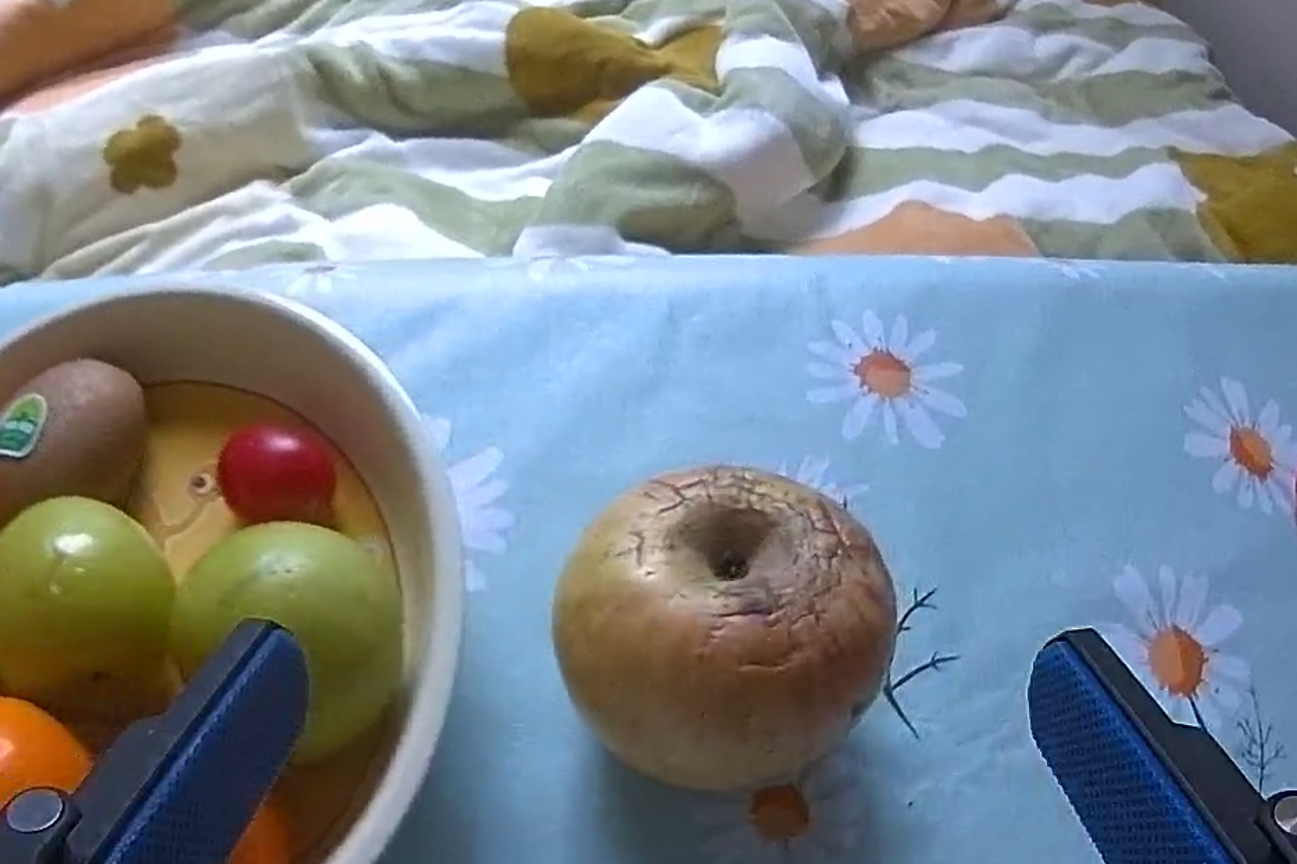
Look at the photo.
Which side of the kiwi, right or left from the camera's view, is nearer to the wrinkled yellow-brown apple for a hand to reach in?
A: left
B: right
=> B
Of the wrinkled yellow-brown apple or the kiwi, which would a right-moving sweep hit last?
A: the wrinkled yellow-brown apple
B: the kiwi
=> A
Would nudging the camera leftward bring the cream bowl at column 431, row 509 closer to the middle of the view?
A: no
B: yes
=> B
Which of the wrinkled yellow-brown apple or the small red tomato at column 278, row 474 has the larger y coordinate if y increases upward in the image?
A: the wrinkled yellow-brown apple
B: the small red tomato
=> B
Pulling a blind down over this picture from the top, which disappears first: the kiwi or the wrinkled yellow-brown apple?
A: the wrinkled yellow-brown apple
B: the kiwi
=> B
